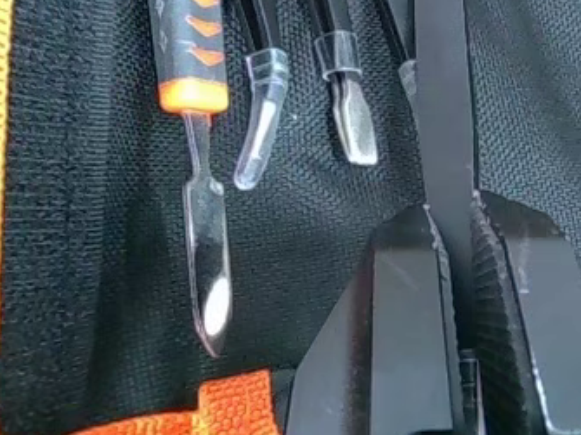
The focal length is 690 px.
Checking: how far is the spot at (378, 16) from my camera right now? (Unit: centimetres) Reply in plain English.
The picture puts the spot at (378, 16) at a depth of 11.8 cm.
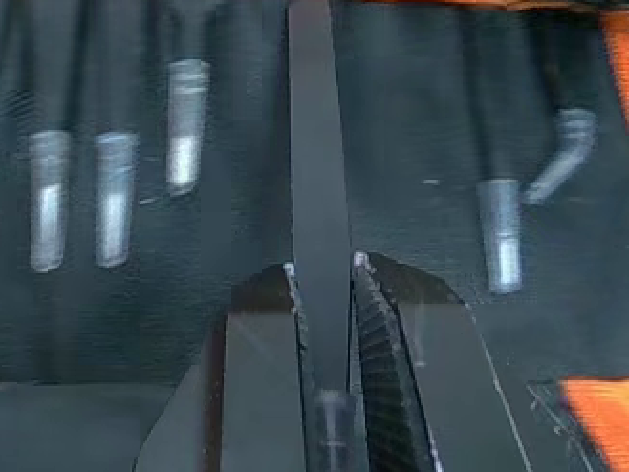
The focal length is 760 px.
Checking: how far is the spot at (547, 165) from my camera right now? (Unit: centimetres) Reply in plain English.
The picture puts the spot at (547, 165) at a depth of 16.4 cm.
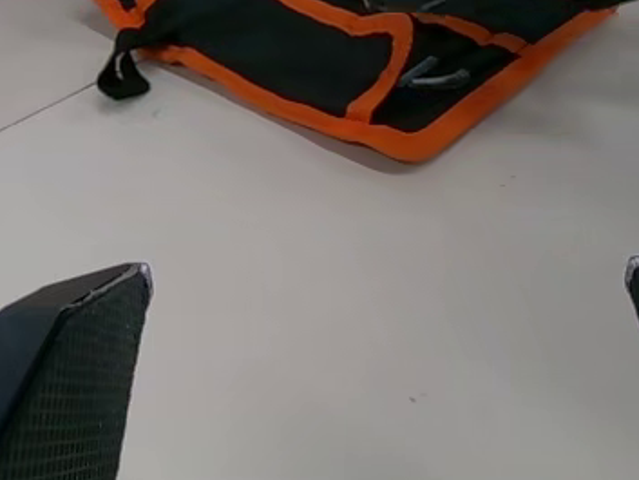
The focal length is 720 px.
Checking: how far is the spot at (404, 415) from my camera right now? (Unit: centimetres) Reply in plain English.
The picture puts the spot at (404, 415) at a depth of 18.3 cm.
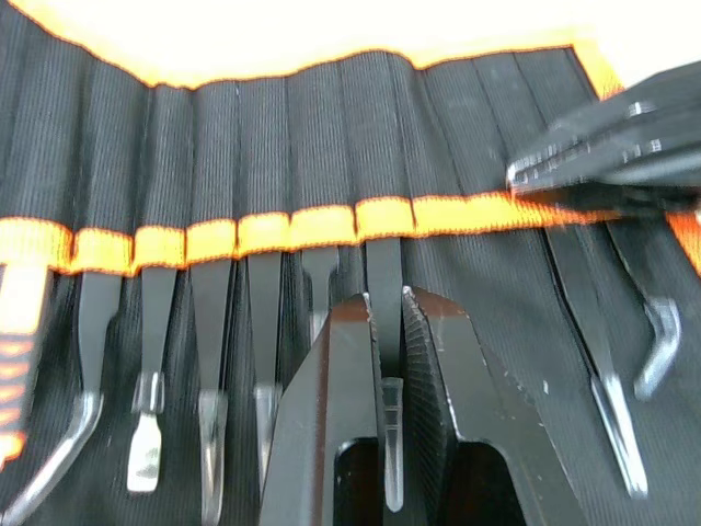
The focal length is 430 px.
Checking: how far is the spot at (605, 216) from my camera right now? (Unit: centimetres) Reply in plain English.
The picture puts the spot at (605, 216) at a depth of 11.7 cm.
